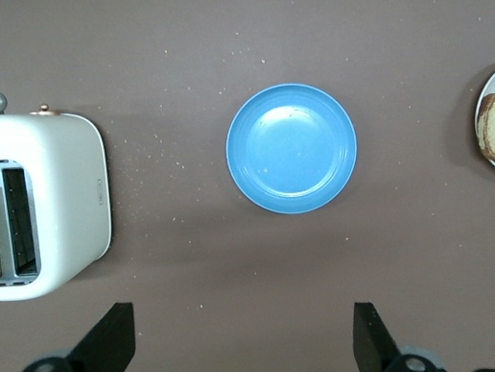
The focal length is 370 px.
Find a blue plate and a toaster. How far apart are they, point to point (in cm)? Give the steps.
Blue plate: at (292, 145), depth ≈ 58.2 cm
Toaster: at (40, 160), depth ≈ 42.4 cm
Difference in the image plane ≈ 29.9 cm
Depth difference = 58.2 − 42.4 = 15.8 cm
Straight-line distance = √(difference in the image plane² + depth difference²) = √(29.9² + 15.8²) = 33.8 cm
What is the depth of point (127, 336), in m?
0.14
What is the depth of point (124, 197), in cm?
59.2
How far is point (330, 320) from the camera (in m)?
0.63
